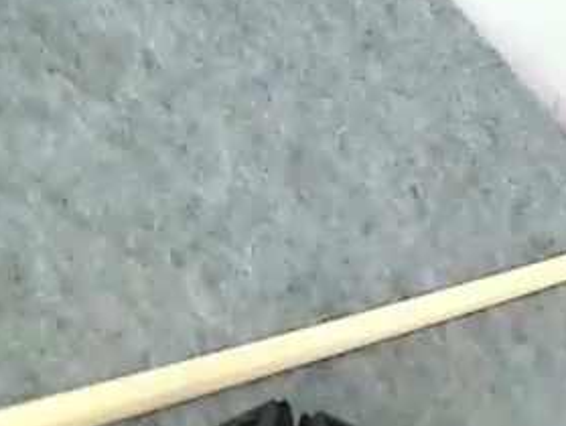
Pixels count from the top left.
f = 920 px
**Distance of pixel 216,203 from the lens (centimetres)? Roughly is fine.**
18 centimetres.

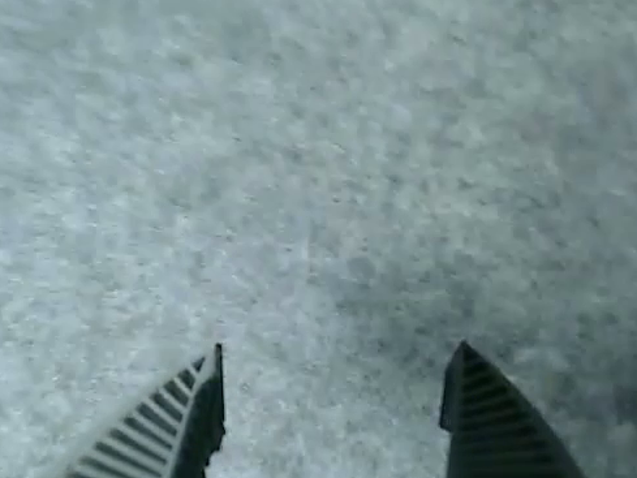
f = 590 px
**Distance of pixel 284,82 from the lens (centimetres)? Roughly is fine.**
18 centimetres.

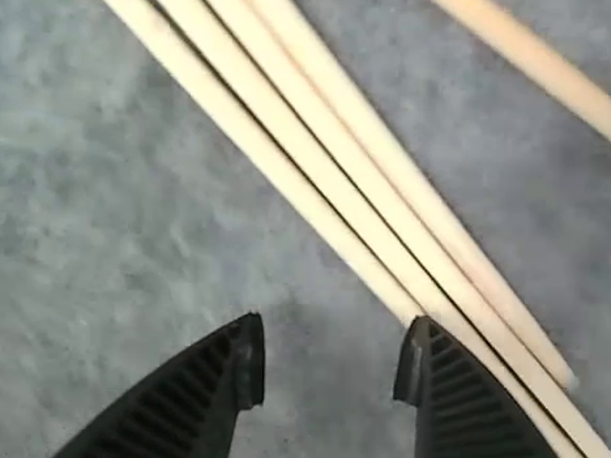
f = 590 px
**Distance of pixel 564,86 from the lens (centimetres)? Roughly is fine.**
13 centimetres.

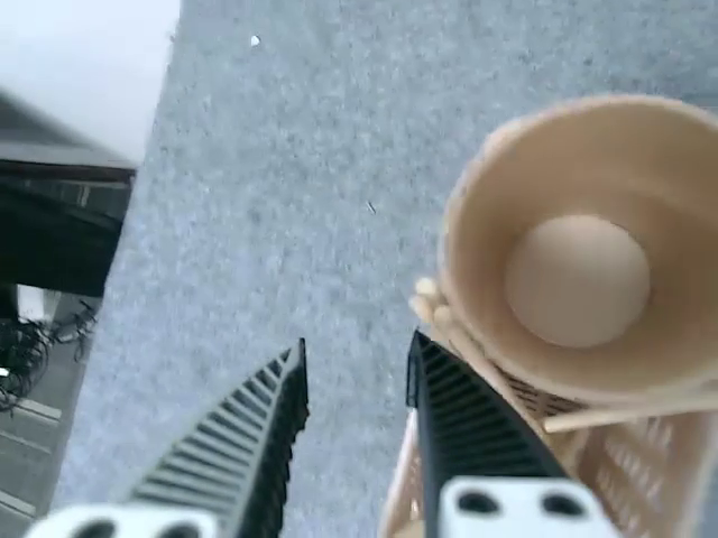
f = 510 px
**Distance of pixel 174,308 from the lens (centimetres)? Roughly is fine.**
37 centimetres.

